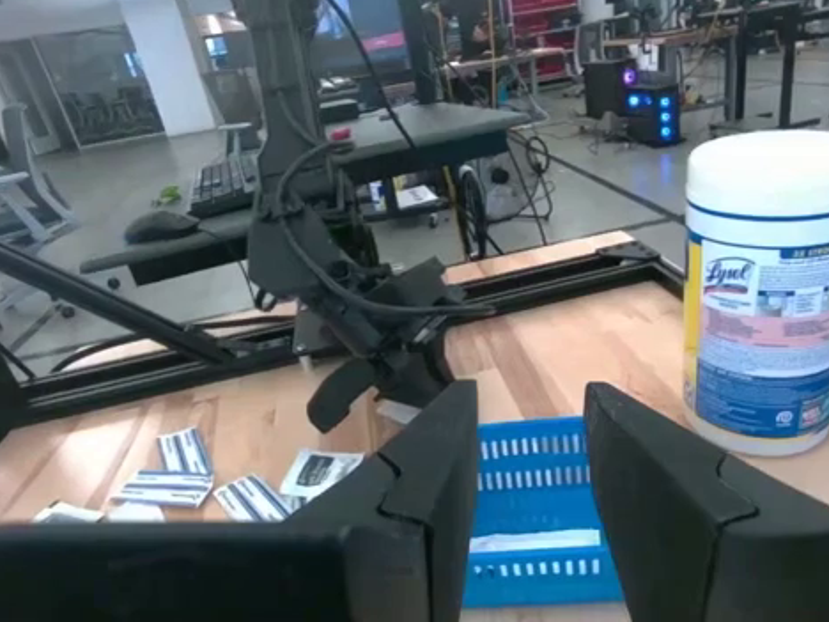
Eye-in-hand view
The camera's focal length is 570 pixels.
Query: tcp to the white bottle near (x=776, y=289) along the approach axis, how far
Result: approximately 24.1 centimeters
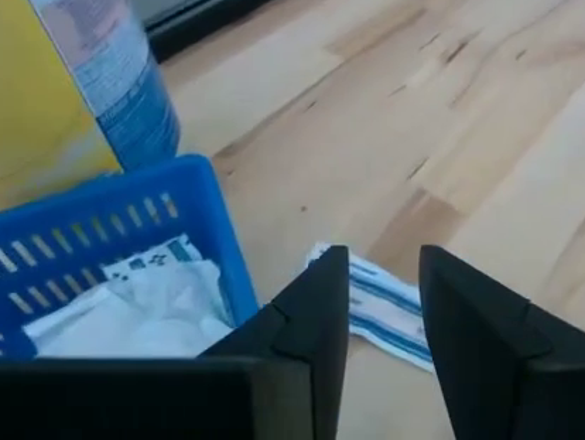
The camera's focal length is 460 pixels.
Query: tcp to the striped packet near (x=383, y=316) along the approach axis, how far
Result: approximately 7.5 centimeters
